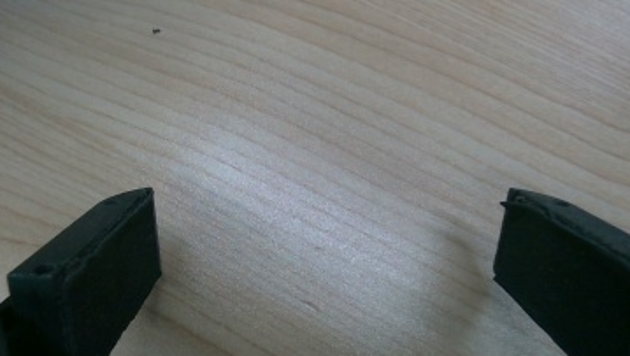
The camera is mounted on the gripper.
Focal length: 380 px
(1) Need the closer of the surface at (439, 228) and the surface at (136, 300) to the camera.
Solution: the surface at (136, 300)
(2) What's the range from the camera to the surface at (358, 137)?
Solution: 11.8 cm
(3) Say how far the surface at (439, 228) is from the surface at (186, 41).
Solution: 10.0 cm
